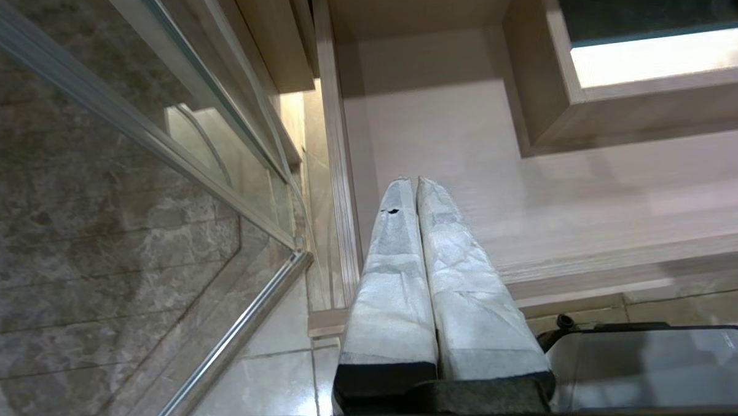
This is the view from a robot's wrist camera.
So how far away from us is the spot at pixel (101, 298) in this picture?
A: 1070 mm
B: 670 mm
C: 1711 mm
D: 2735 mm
B
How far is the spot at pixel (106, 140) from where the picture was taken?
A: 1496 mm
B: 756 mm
B
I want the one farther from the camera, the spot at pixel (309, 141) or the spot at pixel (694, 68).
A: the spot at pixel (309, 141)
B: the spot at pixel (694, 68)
A
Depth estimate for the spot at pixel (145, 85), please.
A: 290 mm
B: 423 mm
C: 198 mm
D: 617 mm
A
